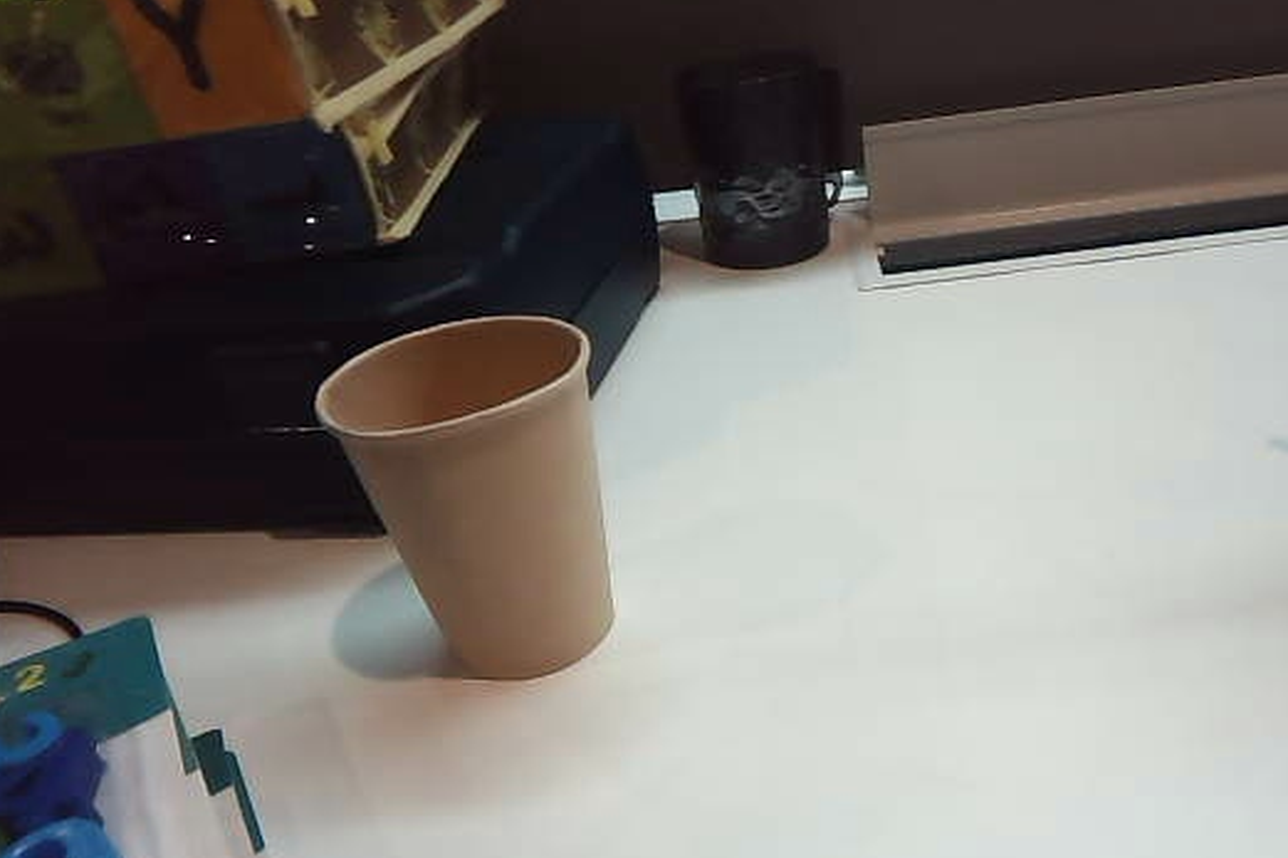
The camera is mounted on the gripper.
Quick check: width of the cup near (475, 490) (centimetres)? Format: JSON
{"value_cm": 6.1}
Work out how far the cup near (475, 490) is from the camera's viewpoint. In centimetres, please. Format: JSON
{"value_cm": 30.4}
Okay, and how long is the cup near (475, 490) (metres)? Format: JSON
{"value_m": 0.108}
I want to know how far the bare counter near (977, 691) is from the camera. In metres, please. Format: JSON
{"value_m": 0.320}
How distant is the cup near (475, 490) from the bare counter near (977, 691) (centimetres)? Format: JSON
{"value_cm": 15.0}
